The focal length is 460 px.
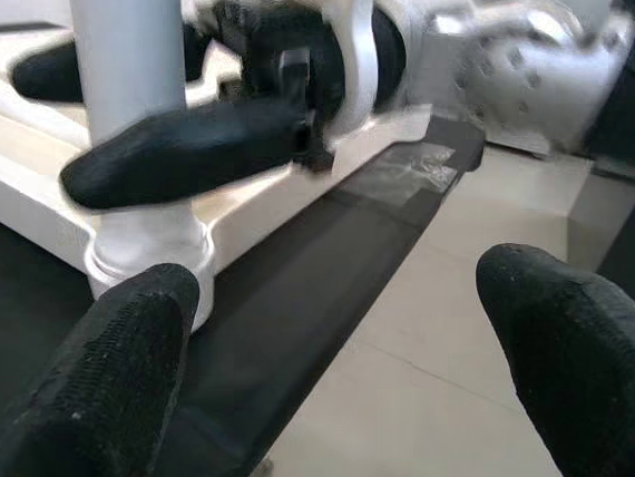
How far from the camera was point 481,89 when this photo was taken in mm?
183

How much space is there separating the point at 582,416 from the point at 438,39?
15.1 centimetres

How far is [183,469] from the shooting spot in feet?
0.577

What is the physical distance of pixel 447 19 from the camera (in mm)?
177

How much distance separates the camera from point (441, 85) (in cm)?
18.7

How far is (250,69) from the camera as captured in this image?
152 mm

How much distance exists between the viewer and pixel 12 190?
0.816ft

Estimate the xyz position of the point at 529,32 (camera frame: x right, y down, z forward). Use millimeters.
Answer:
(80, -78, 171)

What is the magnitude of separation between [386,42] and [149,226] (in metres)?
0.117

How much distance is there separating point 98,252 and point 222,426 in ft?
0.299

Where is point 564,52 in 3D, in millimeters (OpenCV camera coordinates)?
(91, -69, 168)

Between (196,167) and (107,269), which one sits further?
(107,269)

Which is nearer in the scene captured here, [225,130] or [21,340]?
[225,130]

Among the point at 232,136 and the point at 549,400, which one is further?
the point at 232,136

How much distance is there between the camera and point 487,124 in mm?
196

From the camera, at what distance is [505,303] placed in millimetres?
91

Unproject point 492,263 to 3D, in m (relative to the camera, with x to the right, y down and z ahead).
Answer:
(0.037, 0.005, 0.097)

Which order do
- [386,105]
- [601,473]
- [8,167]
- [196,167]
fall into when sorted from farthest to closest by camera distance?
[8,167], [386,105], [196,167], [601,473]

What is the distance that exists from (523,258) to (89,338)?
0.079 metres

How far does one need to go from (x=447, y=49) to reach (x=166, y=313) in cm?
15.3

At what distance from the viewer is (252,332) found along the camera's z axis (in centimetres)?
23.9

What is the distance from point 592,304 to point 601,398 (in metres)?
0.014

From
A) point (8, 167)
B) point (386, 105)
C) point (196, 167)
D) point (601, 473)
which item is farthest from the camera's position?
point (8, 167)
